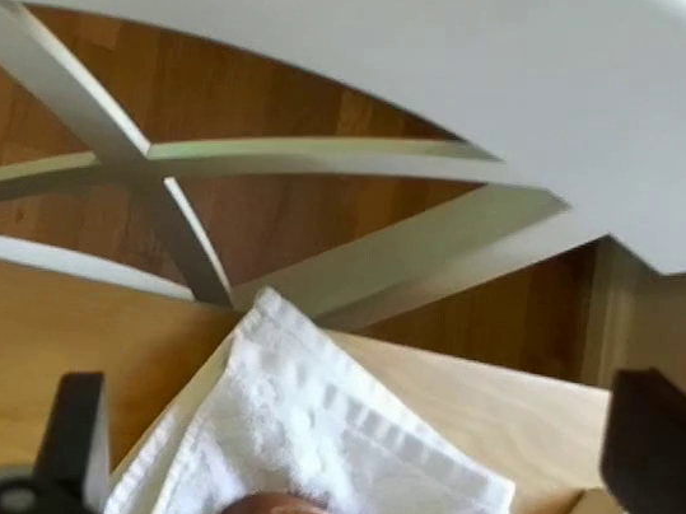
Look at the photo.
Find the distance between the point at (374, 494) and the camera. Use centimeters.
40.2
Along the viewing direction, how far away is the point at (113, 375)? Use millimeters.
365
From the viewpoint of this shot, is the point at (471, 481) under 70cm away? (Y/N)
Y.
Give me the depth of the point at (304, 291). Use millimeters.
553
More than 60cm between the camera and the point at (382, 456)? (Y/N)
N.
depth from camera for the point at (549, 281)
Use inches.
61.7
